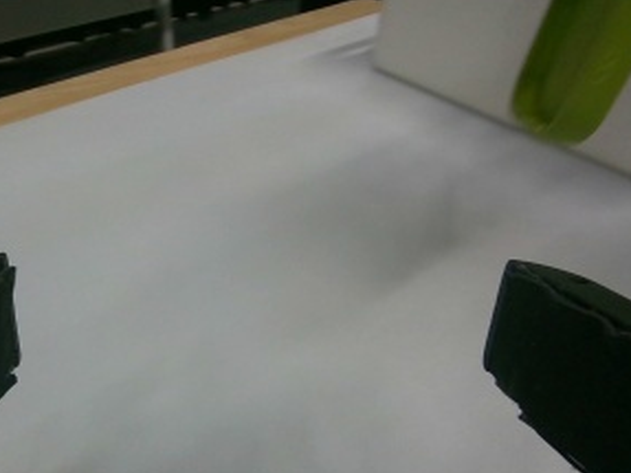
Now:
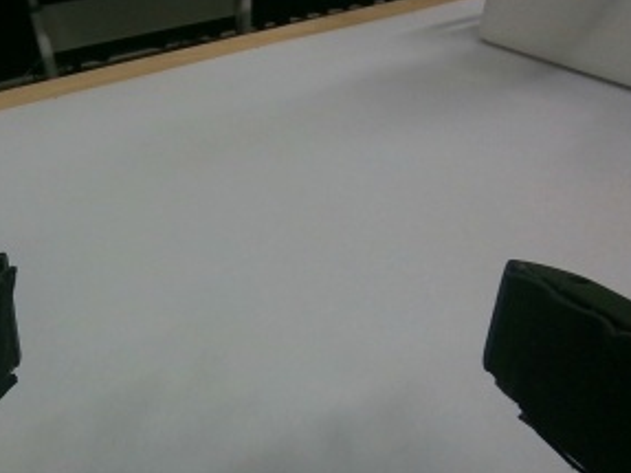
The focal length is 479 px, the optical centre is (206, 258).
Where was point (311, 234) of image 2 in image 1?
[192, 320]
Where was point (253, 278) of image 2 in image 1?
[128, 382]
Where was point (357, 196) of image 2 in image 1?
[243, 268]
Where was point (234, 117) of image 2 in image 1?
[122, 170]
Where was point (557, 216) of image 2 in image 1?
[437, 282]
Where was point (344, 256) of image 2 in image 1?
[225, 346]
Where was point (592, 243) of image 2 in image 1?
[467, 312]
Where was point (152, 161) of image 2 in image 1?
[29, 232]
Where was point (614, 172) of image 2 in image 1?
[490, 225]
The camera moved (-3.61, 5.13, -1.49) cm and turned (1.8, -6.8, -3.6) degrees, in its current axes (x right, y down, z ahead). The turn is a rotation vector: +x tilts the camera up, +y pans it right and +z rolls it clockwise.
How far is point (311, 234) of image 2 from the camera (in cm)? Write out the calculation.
In image 1: (192, 320)
Lens distortion: small
Without the rotation = (192, 320) rotated by (-1.8, 6.8, 3.6) degrees = (245, 336)
Disparity in y = 336 - 234 = 102 px
Pixels from centre = 336 - 258 = 78 px
Depth = (focal length * move down - pixels from centre * move ahead) / disparity = (479 * 5.13 - 78 * (-1.49)) / 102 = (2457.27 - (-116.22)) / 102 = 2573.49 / 102 = 25.2 cm
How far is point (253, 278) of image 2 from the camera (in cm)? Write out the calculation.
In image 1: (128, 382)
Lens distortion: small
Without the rotation = (128, 382) rotated by (-1.8, 6.8, 3.6) degrees = (177, 393)
Disparity in y = 393 - 278 = 115 px
Pixels from centre = 393 - 258 = 135 px
Depth = (focal length * move down - pixels from centre * move ahead) / disparity = (479 * 5.13 - 135 * (-1.49)) / 115 = (2457.27 - (-201.15)) / 115 = 2658.42 / 115 = 23.1 cm
